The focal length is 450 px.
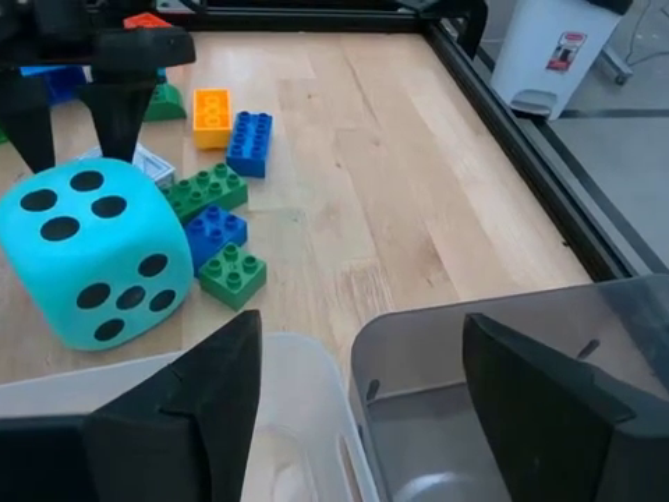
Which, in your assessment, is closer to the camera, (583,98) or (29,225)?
(29,225)

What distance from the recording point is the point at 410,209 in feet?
1.216

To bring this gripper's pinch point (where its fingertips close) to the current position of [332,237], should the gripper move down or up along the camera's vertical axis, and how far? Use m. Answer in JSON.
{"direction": "up", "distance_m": 0.029}

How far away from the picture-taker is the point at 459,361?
25.4cm

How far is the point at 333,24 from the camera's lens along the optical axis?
0.559m

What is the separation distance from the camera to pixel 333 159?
401mm

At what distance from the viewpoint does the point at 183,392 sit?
2.59 inches

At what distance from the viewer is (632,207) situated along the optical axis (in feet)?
5.789

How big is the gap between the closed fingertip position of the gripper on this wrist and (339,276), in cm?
20.8

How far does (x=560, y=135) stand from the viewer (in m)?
2.034

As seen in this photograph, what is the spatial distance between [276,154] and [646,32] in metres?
3.499

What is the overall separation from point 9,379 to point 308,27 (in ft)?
1.610

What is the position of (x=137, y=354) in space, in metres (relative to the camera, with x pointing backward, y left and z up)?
(-0.262, 0.117, -0.062)

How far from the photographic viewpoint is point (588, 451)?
2.51 inches

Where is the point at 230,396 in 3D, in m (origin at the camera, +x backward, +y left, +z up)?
(-0.076, 0.018, -0.025)

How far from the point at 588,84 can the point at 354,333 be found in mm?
2646

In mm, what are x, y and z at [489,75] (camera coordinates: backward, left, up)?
(-2144, -734, 829)

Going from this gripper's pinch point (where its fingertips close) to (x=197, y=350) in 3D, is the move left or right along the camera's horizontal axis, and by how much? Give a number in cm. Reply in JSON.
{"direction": "left", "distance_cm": 3.3}

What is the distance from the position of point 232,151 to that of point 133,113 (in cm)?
8.3

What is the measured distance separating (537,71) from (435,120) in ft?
5.660

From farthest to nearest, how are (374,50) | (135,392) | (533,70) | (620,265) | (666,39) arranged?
(666,39)
(533,70)
(374,50)
(620,265)
(135,392)

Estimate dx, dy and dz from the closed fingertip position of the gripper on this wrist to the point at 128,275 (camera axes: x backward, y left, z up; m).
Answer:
(-0.112, 0.110, 0.007)

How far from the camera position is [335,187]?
378 millimetres

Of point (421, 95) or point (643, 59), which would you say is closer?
point (421, 95)

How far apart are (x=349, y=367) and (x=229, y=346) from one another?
199 mm

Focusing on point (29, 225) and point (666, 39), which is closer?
point (29, 225)

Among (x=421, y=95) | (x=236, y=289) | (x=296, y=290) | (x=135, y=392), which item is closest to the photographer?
(x=135, y=392)
